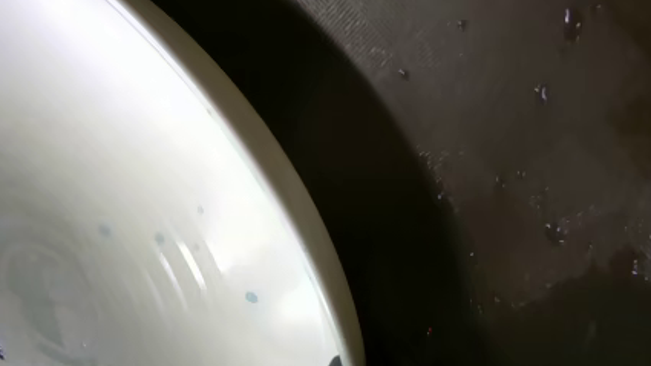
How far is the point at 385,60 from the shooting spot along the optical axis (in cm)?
7.6

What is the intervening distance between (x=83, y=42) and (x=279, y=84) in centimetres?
3.8

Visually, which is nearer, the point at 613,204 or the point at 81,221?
the point at 613,204

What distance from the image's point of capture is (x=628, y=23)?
0.201 feet

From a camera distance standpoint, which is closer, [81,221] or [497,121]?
[497,121]

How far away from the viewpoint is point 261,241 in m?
0.09

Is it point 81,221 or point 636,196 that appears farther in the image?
point 81,221

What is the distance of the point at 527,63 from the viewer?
0.223 feet

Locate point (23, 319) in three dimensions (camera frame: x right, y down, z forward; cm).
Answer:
(-8.0, 3.6, 13.7)

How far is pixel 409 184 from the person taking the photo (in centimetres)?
8.2

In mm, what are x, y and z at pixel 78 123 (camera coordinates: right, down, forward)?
(-48, -12, 101)

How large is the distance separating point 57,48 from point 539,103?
3.38 inches

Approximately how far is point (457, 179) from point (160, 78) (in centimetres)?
5.4

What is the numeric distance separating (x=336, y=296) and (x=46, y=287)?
0.272ft

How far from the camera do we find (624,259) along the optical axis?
0.07 meters

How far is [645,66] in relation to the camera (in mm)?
62

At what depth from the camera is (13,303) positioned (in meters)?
0.14

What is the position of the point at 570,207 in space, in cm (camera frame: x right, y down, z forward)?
(3.7, 0.4, 7.2)

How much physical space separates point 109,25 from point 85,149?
2.6 centimetres

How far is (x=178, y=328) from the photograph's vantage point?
0.11 meters
